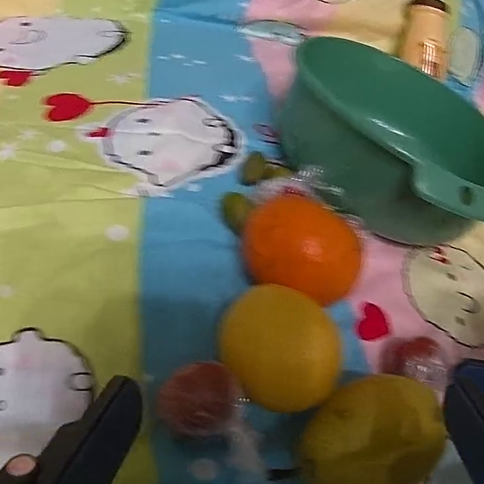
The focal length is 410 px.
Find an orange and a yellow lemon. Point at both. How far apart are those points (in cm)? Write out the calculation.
Orange: pixel (298, 244), depth: about 19.1 cm
Yellow lemon: pixel (280, 344), depth: about 15.6 cm
Difference in the image plane: about 4.1 cm
Depth difference = 19.1 - 15.6 = 3.5 cm
Straight-line distance = sqrt(difference in the image plane^2 + depth difference^2) = sqrt(4.1^2 + 3.5^2) = 5.4 cm
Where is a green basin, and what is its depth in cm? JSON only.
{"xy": [401, 151], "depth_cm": 21.1}
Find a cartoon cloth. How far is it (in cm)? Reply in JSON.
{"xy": [17, 142], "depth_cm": 21.6}
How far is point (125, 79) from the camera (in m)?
0.302
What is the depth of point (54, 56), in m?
0.287
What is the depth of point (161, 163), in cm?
25.5
